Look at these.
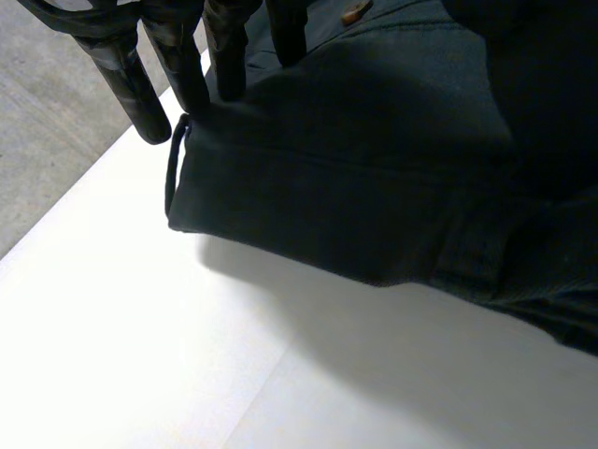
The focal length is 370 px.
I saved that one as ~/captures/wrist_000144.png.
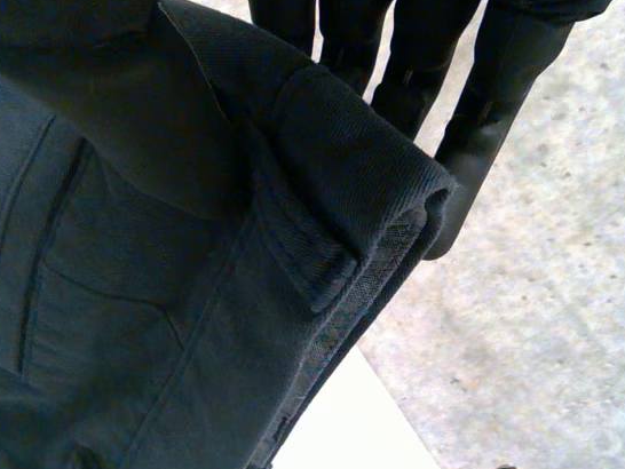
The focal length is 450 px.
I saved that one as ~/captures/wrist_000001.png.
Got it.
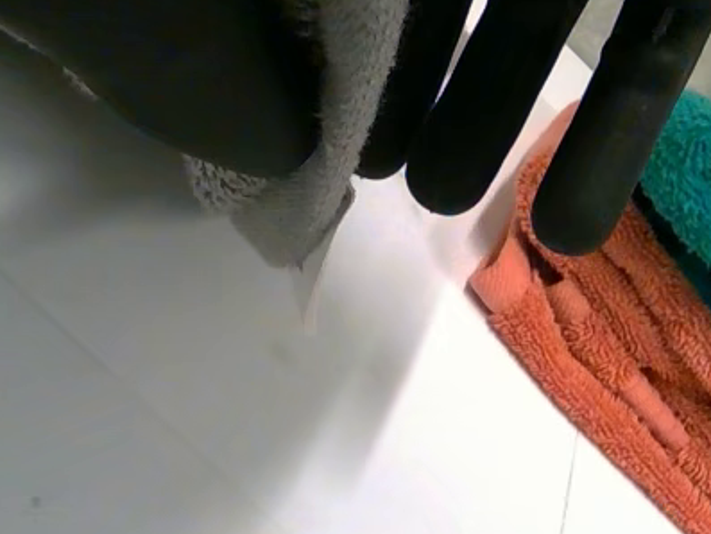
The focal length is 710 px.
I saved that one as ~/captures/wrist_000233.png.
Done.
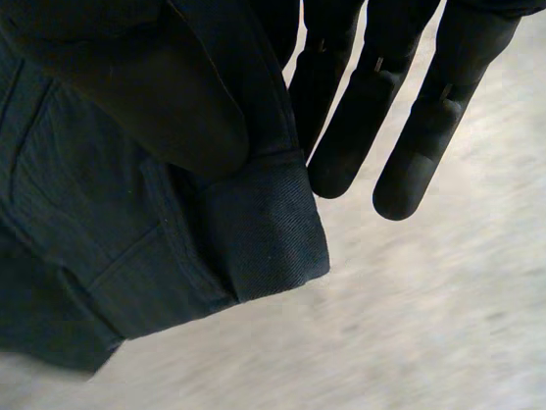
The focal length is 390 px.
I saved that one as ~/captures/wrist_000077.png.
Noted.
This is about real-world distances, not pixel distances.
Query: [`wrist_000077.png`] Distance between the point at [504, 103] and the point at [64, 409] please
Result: approximately 84.4 centimeters
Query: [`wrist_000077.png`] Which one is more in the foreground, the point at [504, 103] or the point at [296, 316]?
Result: the point at [296, 316]
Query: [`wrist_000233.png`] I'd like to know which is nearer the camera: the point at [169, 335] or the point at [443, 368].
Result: the point at [169, 335]
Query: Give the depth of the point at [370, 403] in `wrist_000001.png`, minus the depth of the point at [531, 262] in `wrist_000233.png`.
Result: 42.1 centimeters
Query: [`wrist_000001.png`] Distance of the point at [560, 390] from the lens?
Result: approximately 64.1 centimeters
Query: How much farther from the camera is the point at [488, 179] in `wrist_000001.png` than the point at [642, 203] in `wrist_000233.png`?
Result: 41.7 centimeters
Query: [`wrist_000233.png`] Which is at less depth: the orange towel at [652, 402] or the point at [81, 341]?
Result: the point at [81, 341]
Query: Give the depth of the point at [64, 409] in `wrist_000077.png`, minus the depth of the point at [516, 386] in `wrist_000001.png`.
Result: -23.3 centimeters
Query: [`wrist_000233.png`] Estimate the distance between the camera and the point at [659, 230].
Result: approximately 24.5 centimeters
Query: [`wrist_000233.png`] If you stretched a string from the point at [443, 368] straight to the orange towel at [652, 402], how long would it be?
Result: approximately 8.3 centimeters
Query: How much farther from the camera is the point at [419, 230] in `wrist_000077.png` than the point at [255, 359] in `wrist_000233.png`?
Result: 45.1 centimeters
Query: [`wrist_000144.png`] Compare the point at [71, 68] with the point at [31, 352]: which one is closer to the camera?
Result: the point at [31, 352]
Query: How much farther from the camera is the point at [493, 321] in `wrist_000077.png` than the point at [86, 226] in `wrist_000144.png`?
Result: 27.4 centimeters
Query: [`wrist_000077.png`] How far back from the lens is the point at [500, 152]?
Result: approximately 70.5 centimeters
